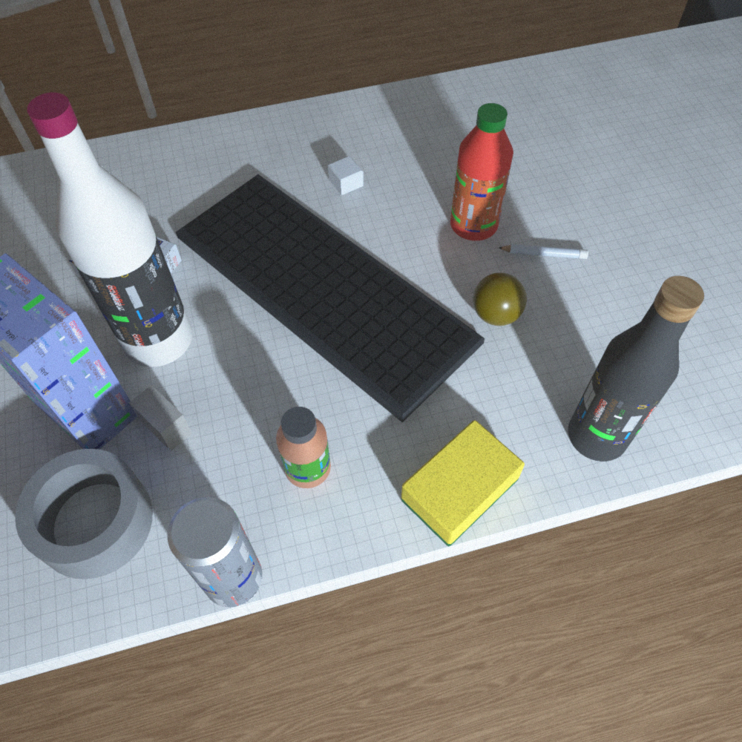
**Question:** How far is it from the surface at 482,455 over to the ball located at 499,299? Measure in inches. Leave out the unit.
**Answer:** 6.8

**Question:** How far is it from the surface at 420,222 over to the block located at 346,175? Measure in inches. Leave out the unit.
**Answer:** 4.2

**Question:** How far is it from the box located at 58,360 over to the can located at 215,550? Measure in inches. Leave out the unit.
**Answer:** 8.4

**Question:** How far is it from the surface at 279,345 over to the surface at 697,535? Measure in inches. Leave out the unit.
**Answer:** 46.8

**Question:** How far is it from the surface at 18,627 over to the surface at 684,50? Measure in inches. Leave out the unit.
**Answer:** 43.0

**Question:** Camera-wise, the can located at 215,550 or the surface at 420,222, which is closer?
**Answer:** can located at 215,550

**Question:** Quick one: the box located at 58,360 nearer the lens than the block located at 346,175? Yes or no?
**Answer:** Yes.

